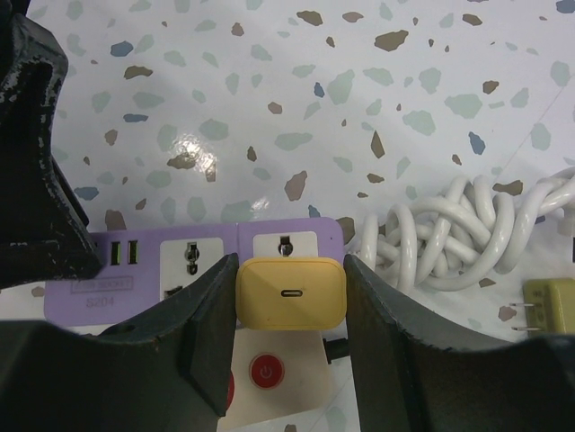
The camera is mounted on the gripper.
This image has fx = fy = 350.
The camera sees point 318,58 at a depth of 9.5in.
Checking point 485,306 against point 366,346, the farther from the camera turns out to be point 485,306.
Point 525,287 lies at roughly 8.2in from the camera.
Looking through the camera, point 127,325 is about 3.0in away.
From where the picture was taken, point 203,122 is about 9.2in away.
Point 468,171 has a depth from the camera of 8.8in.
